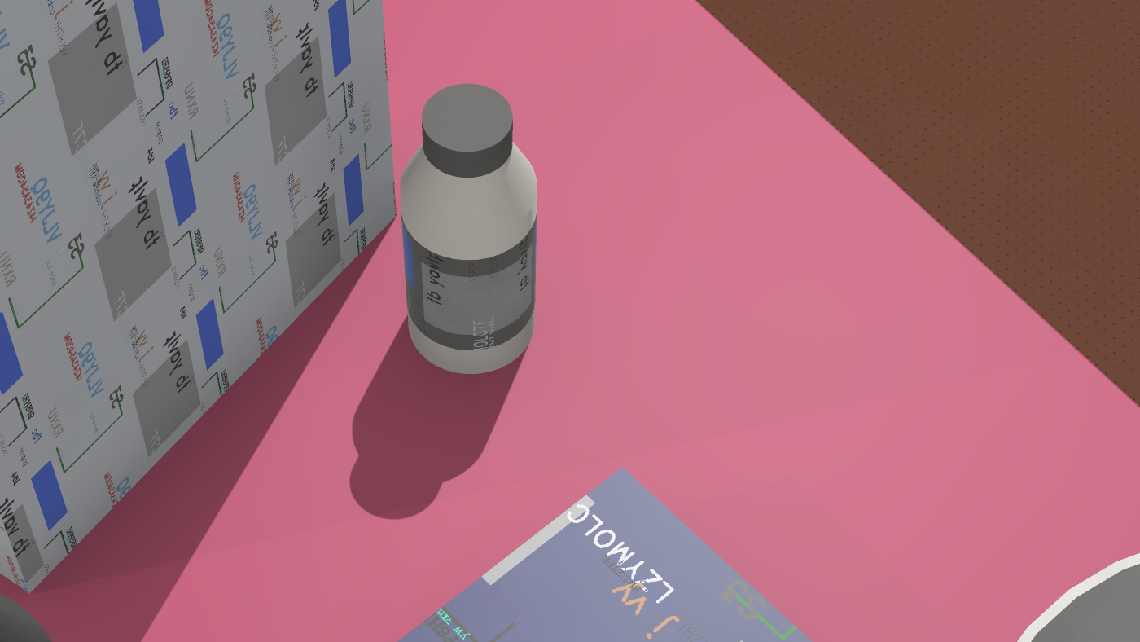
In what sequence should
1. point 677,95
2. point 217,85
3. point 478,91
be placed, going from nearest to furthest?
point 217,85 → point 478,91 → point 677,95

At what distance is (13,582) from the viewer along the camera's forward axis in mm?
704

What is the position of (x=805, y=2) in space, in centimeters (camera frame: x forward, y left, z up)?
(198.3, -22.5, 30.4)

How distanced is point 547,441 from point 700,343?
7.2 cm

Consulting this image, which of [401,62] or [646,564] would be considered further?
[401,62]

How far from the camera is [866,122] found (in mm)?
1894

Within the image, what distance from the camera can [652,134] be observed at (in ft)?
2.73

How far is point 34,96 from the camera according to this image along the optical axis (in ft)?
1.87

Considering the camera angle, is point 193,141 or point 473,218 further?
point 473,218

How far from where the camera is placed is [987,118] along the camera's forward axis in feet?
6.24

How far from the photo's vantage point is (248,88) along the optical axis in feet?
2.18

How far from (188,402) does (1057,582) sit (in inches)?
12.15

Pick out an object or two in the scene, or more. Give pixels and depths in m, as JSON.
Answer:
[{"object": "bottle", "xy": [469, 234], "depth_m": 0.697}]

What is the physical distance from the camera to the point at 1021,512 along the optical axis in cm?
73.2

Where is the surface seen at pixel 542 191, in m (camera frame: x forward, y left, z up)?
(0.813, 0.011, 0.050)

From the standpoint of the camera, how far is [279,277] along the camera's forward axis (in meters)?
0.74

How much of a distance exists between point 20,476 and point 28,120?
0.455 feet

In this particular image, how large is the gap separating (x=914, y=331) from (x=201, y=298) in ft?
0.87
